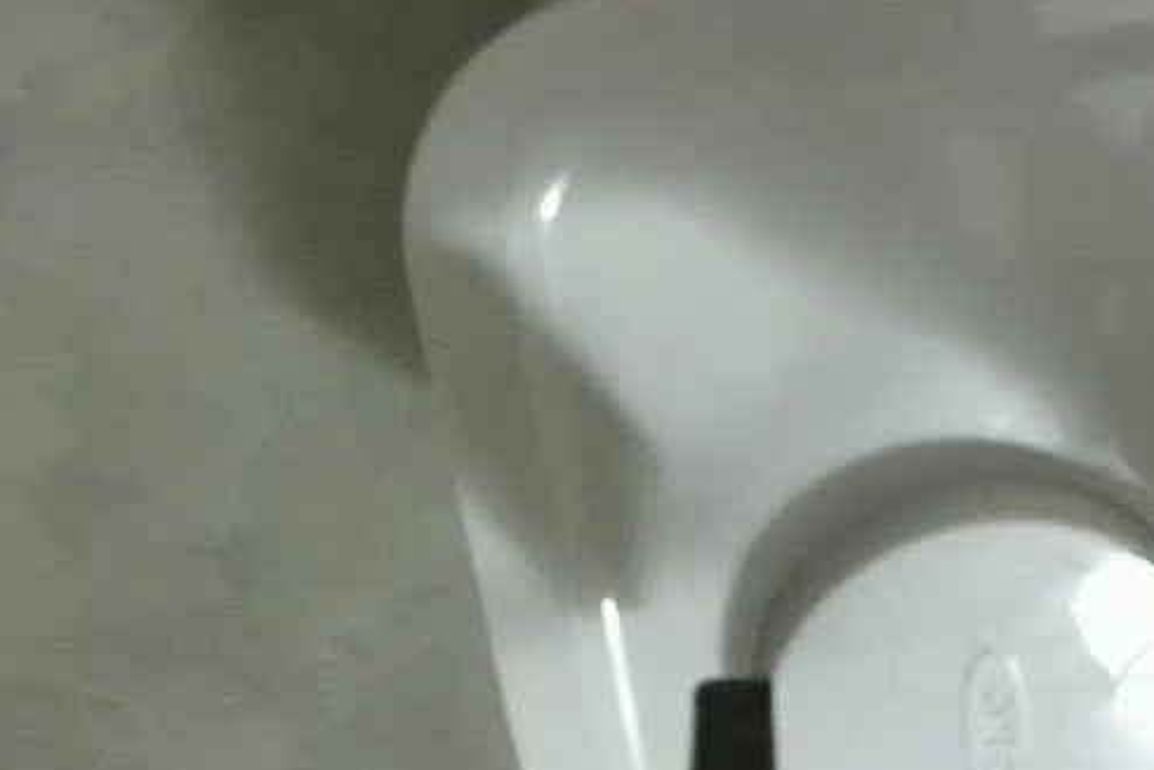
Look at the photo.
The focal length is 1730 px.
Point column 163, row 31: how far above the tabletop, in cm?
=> 0.0cm
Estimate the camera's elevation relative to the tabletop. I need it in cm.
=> 33.1cm
